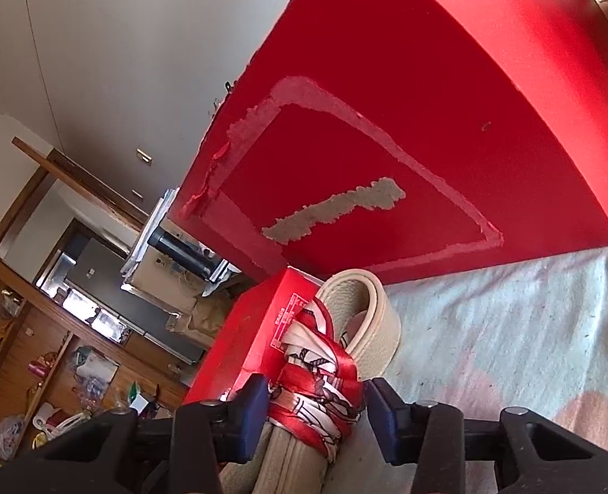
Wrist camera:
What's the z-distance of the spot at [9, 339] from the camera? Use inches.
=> About 85.3 inches
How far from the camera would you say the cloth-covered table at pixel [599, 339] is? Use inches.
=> About 3.9 inches
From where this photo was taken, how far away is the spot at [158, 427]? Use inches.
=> About 3.3 inches
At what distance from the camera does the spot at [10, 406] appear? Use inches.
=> About 80.9 inches
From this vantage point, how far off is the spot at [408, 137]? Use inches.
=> About 5.1 inches
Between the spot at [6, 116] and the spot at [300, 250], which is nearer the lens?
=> The spot at [300, 250]
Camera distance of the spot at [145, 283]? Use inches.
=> About 51.0 inches
